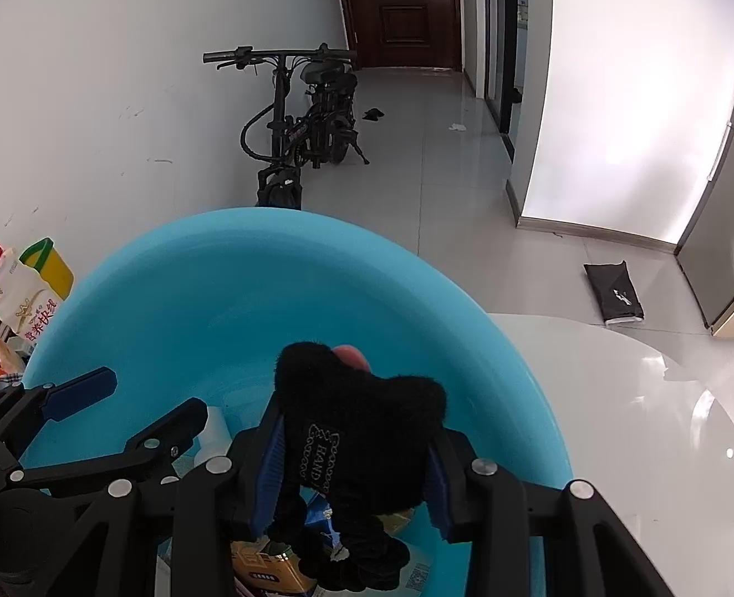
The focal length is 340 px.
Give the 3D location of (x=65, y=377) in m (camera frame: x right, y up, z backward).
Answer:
(-0.189, -0.047, -0.146)

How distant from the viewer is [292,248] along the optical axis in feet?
0.464

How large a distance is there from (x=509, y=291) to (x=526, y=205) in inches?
16.82

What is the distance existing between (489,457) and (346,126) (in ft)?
5.769

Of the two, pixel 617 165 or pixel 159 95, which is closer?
pixel 159 95

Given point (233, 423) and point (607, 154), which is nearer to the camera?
point (233, 423)

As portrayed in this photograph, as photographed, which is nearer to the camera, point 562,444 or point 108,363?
point 562,444

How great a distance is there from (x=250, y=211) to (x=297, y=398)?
9.1 centimetres

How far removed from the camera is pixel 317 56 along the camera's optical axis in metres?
0.889

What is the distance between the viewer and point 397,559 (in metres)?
0.079

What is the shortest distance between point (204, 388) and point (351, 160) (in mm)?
1895

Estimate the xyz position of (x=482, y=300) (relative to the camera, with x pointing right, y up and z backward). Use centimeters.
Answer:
(42.2, -0.6, -119.4)

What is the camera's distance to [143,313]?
169 mm

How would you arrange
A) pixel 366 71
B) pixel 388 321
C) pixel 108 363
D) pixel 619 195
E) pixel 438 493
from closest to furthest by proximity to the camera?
pixel 438 493, pixel 388 321, pixel 108 363, pixel 619 195, pixel 366 71

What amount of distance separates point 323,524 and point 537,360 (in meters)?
0.218

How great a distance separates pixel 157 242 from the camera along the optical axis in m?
0.153

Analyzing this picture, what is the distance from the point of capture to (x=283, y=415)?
0.326 ft

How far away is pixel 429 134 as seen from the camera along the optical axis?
2048 millimetres

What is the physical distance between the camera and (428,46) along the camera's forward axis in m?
2.892

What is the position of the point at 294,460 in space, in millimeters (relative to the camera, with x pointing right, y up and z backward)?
(-22, -49, -94)

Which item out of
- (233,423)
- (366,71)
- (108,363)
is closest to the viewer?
(108,363)

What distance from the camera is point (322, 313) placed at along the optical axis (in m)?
0.160

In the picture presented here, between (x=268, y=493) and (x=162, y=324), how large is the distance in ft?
0.484
